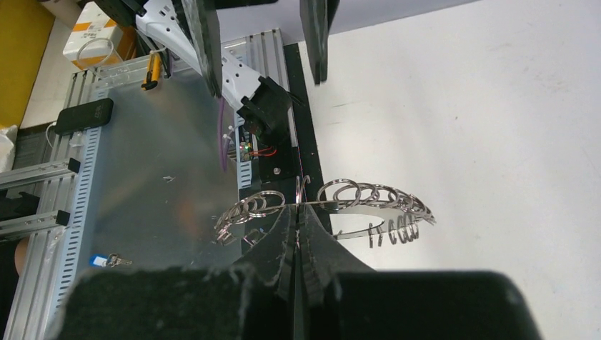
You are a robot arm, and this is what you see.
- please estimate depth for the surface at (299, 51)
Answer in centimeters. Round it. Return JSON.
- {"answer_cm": 74}
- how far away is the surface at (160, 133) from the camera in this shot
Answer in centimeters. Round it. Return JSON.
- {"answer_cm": 70}
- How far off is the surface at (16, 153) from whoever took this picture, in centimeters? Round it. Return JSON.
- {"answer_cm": 189}
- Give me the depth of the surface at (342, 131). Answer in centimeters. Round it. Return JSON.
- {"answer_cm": 62}
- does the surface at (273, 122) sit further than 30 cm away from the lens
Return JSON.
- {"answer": true}
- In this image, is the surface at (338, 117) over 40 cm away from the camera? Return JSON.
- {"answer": true}
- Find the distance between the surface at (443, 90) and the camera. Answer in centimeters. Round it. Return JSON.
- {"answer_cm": 62}
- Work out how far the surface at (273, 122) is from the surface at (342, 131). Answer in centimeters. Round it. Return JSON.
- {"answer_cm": 16}
